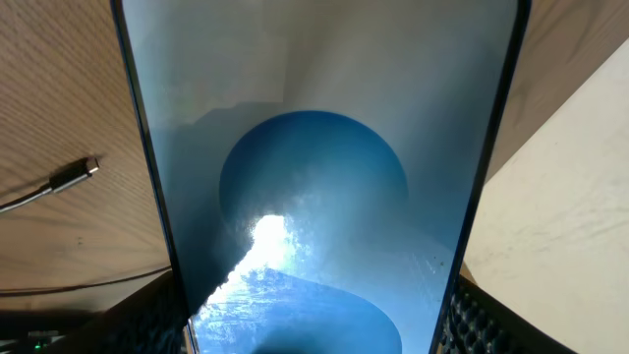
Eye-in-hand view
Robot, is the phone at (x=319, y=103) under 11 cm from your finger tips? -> Yes.
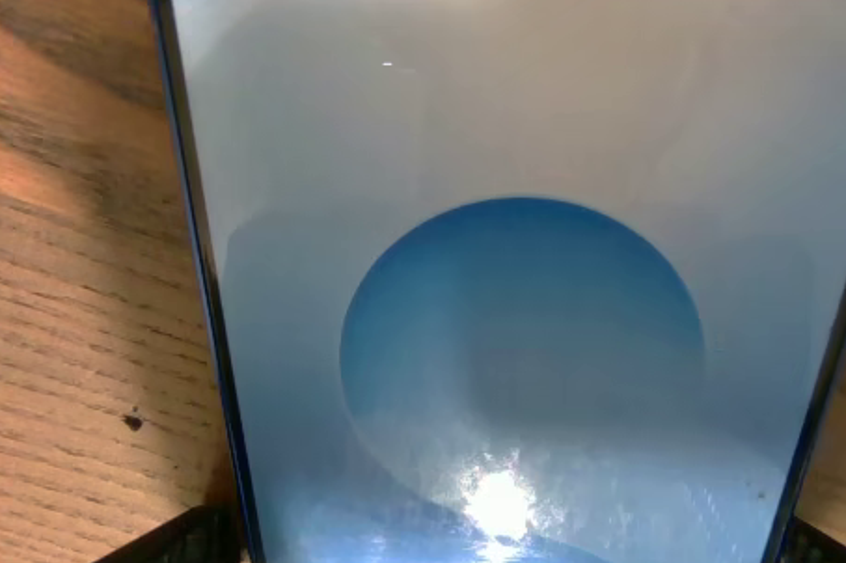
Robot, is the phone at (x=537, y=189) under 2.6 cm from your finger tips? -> No.
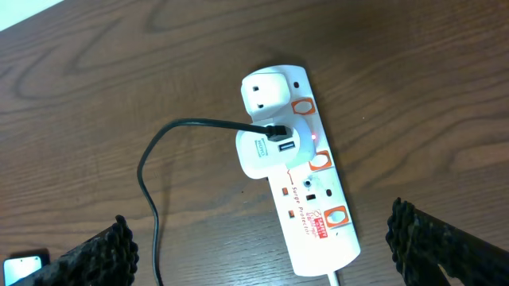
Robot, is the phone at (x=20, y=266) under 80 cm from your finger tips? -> Yes.
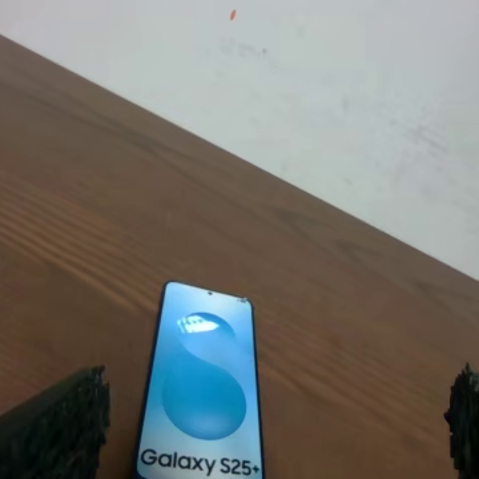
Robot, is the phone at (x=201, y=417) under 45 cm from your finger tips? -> Yes.
